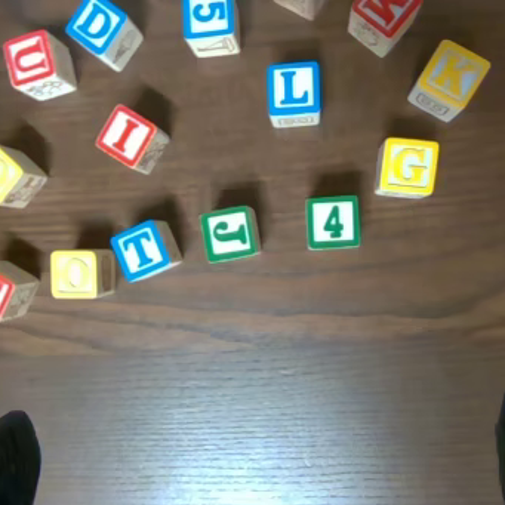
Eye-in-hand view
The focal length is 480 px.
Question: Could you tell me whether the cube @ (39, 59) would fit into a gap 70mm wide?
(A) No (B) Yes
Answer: B

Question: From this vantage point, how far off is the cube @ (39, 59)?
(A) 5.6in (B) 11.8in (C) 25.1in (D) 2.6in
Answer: B

